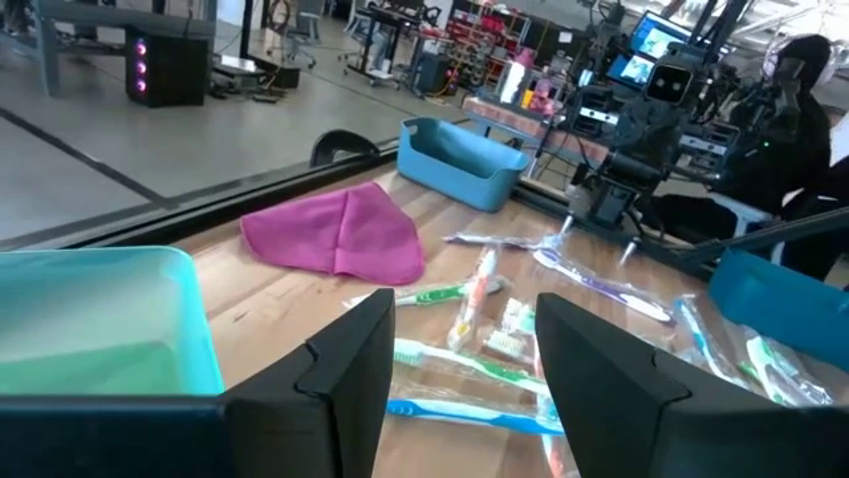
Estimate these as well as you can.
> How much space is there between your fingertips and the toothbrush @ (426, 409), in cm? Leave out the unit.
20.1
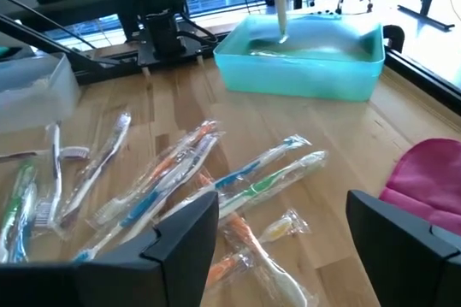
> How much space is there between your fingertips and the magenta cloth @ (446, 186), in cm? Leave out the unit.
25.4
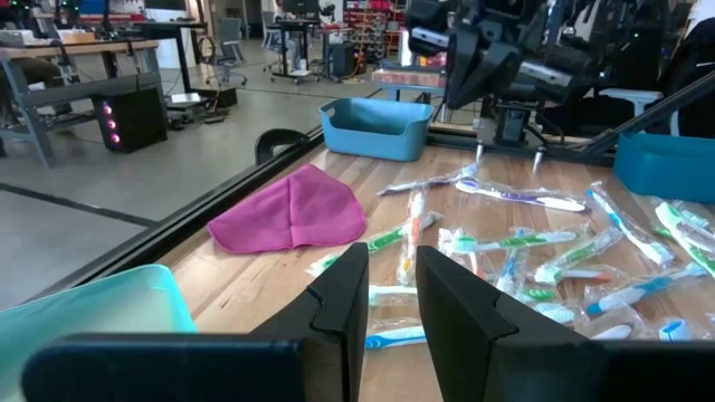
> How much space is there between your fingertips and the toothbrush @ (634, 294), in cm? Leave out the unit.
34.5
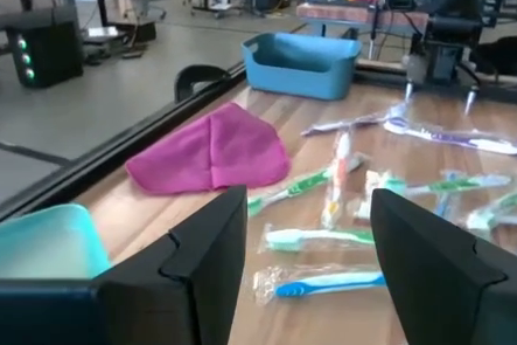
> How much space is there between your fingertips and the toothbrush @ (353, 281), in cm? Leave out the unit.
20.9
